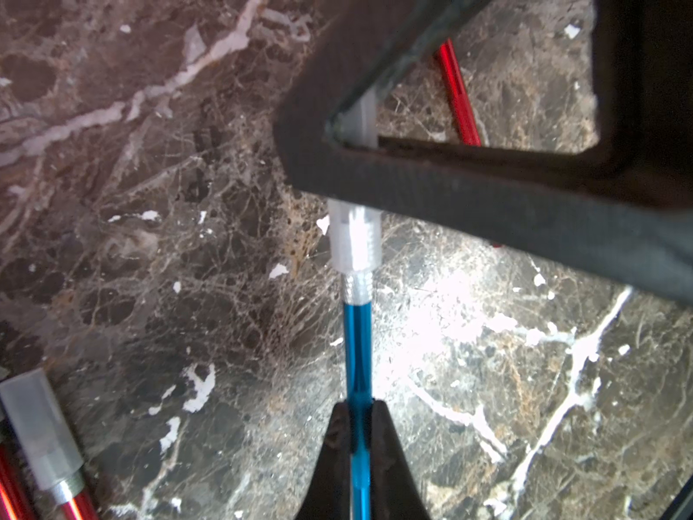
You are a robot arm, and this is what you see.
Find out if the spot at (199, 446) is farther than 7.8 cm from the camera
Yep
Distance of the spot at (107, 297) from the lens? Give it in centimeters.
12.3
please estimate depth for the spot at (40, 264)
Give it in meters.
0.119
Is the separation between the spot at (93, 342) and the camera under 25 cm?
Yep
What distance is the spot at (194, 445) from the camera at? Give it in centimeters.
13.2
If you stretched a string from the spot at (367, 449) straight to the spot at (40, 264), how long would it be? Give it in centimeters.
13.8
